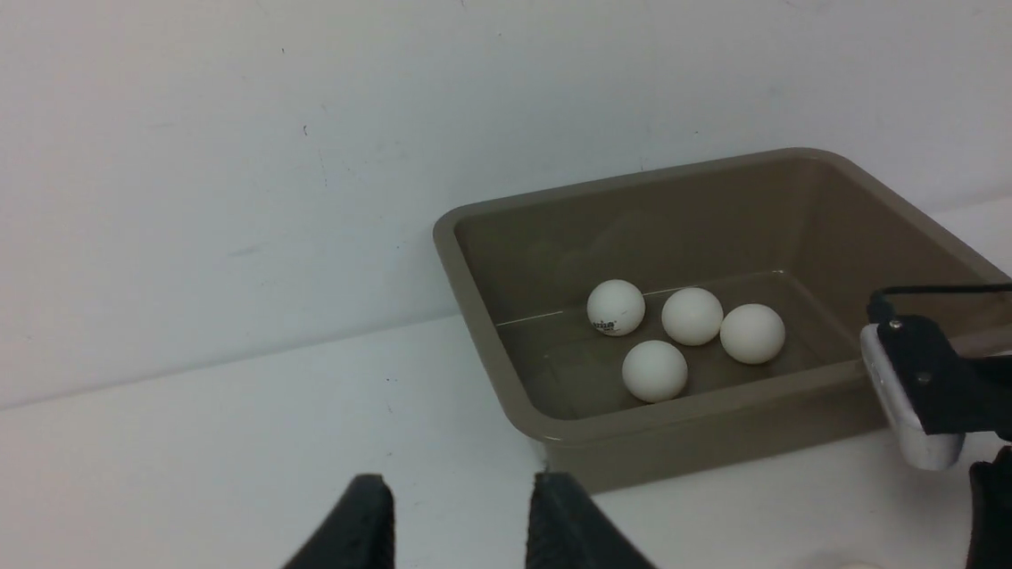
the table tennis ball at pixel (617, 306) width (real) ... 39 mm
